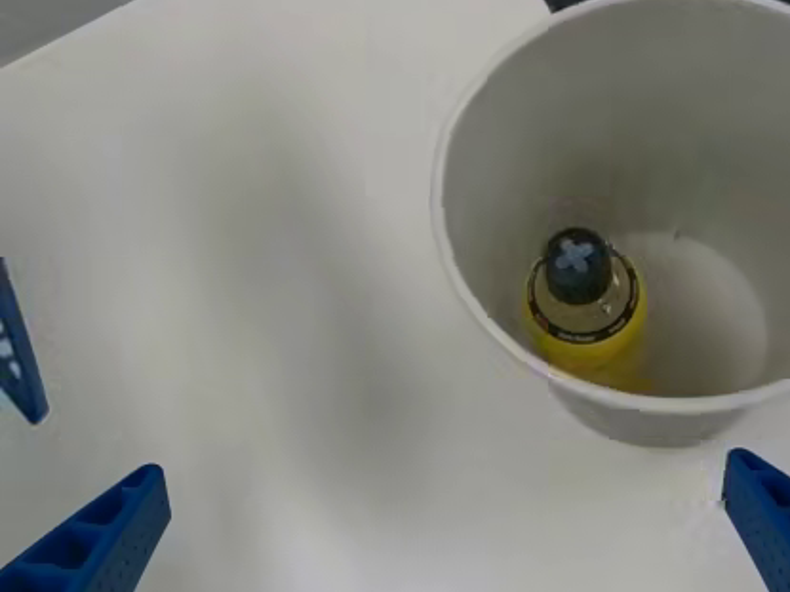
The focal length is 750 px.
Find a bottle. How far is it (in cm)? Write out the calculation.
Position in the image: (581, 305)
Edge pixels: (524, 311), (644, 308)
Span in the image = √((644 - 524)² + (311 - 308)²) = 120 px
Physical span ≈ 5.9 cm
Depth = focal length × physical span / span in the image = 750 × 5.9 / 120 = 36.9 cm
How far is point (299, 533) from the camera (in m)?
0.524
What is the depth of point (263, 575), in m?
0.517
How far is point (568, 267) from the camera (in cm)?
33.8
